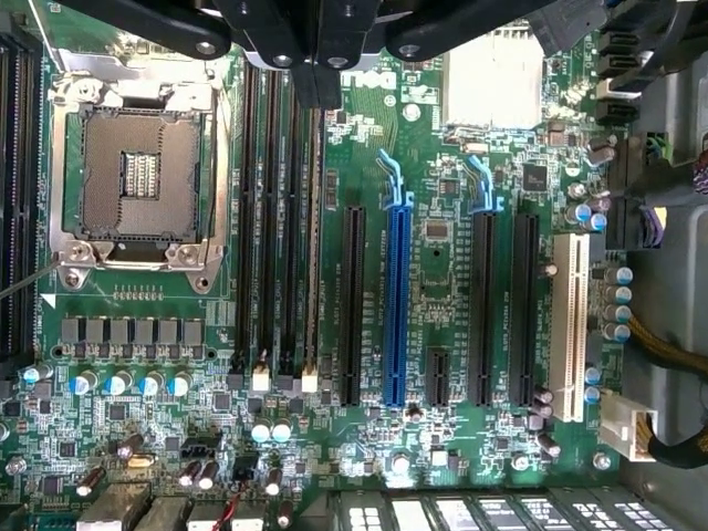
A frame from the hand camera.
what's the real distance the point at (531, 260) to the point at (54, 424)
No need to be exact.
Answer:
Around 23 cm.
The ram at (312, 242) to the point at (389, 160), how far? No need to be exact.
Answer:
roughly 5 cm
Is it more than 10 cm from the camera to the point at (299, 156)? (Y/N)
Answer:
Y.
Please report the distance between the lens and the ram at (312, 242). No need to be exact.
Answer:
The ram at (312, 242) sits about 20 cm away.
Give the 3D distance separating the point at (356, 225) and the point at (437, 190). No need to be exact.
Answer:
Just about 4 cm.
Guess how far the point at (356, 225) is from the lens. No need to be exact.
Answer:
I'd say 20 cm.
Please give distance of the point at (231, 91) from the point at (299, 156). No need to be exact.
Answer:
That's roughly 4 cm.
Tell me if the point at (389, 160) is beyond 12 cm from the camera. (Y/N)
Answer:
Y.
